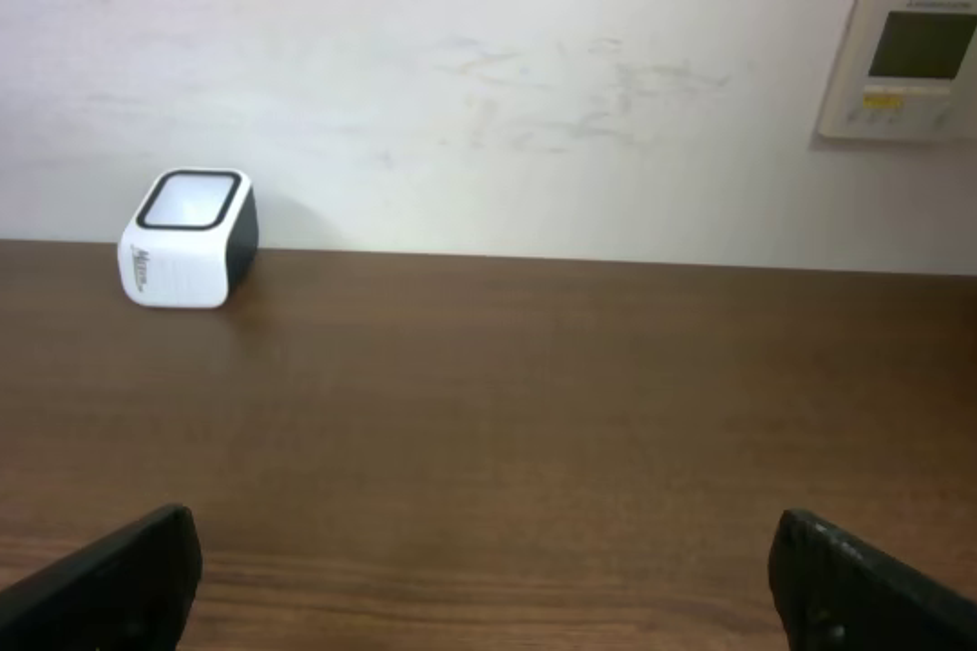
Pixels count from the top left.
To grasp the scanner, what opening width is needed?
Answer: About 0.118 m
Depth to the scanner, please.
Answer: About 0.488 m
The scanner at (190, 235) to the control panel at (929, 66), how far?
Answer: About 0.685 m
